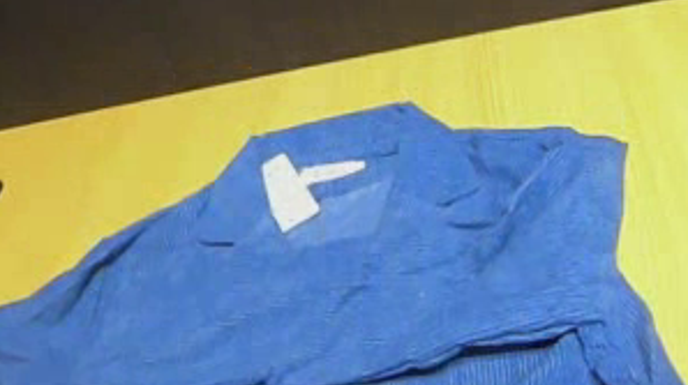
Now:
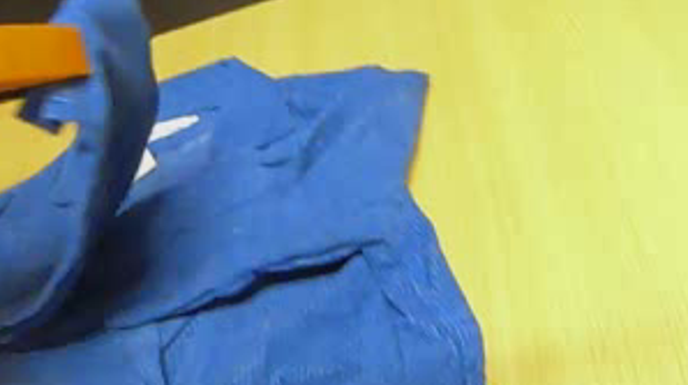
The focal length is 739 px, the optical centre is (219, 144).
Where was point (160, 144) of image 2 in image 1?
[323, 187]
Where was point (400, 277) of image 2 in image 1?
[616, 360]
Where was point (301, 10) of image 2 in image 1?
[475, 57]
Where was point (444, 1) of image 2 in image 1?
[630, 64]
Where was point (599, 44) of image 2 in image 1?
out of view
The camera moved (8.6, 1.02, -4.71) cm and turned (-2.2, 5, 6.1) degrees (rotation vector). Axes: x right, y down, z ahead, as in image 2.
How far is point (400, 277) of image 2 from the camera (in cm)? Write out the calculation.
Match in image 1: (616, 360)
Lens distortion: too large to triangulate
Estimated depth ≈ 39.9 cm
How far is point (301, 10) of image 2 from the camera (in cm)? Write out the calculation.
Match in image 1: (475, 57)
Lens distortion: too large to triangulate
Estimated depth ≈ 71.8 cm
